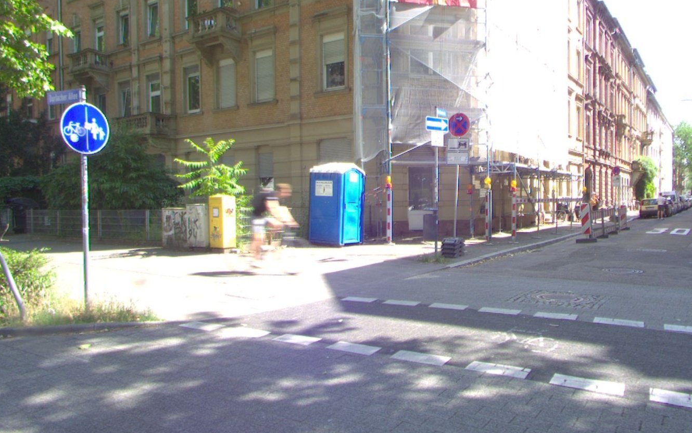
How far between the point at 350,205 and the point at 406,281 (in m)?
5.65

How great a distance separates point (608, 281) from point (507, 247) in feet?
19.9

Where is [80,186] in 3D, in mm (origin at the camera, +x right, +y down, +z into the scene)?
(-8401, -927, 17249)

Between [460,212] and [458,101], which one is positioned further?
[460,212]

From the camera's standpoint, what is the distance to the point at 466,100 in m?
17.6

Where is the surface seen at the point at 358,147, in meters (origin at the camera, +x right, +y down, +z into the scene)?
(0.43, -2.09, 16.15)

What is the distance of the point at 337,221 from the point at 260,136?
8.27 metres

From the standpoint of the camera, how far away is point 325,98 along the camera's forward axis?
18.8 meters

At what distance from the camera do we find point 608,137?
40.4 m

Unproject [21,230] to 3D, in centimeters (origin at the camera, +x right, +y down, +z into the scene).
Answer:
(-1398, 56, 2371)

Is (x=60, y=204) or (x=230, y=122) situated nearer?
(x=60, y=204)

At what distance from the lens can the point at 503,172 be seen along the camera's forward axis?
18.8 meters

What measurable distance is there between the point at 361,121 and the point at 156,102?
573 inches

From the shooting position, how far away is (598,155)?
120ft

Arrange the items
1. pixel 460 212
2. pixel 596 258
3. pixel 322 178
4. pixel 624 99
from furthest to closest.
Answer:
1. pixel 624 99
2. pixel 460 212
3. pixel 322 178
4. pixel 596 258

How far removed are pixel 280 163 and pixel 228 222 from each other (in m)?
8.07

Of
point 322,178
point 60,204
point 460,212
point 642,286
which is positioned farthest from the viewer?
point 60,204

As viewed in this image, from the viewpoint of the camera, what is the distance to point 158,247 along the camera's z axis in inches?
561

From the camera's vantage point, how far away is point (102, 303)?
7132 mm

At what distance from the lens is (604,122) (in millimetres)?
38047

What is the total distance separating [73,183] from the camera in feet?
62.4

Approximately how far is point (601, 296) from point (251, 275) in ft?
20.0

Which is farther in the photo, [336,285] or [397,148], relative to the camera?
[397,148]
